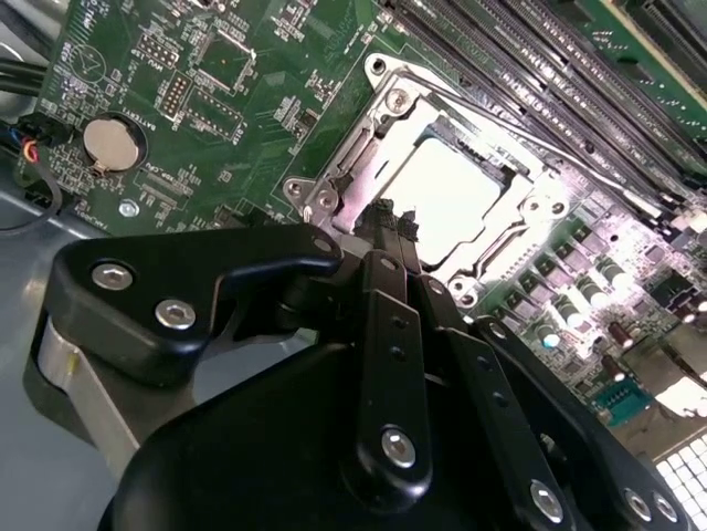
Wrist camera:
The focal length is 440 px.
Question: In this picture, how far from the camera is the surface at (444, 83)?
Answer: 15.7 cm

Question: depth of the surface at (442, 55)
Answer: 15.2 cm

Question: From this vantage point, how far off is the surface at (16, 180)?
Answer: 17.3 cm

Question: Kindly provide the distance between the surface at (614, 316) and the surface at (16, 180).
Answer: 27.1 cm

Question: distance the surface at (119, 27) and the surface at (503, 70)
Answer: 13.4 cm

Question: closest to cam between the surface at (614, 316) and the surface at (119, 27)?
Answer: the surface at (119, 27)

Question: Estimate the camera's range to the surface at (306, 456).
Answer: 6.3 cm

